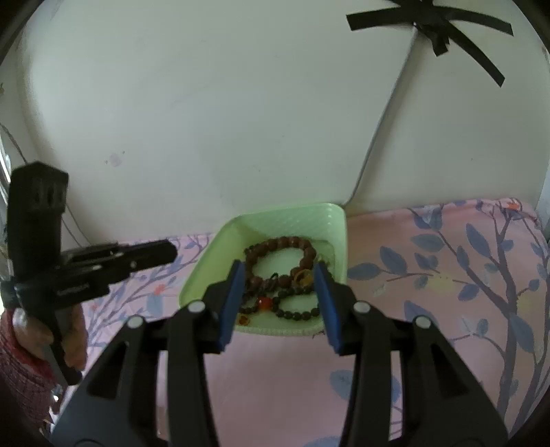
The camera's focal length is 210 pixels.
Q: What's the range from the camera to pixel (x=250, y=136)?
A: Around 0.235 m.
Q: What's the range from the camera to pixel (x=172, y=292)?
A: Around 0.294 m.
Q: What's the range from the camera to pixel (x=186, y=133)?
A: Around 0.249 m.
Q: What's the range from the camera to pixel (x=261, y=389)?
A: Around 0.148 m.
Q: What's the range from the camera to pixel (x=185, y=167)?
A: Around 0.289 m.
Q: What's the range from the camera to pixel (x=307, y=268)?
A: Around 0.242 m.
